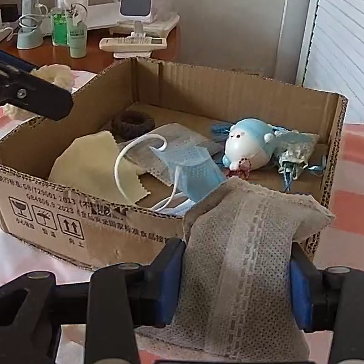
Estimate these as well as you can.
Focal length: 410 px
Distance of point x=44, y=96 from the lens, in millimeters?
207 millimeters
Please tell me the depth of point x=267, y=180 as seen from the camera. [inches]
14.8 inches
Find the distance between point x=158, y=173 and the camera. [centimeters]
36.7 centimeters
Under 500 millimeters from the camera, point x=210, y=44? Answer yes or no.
no
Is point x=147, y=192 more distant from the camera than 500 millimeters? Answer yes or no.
no
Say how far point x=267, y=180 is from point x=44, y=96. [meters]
0.231 meters
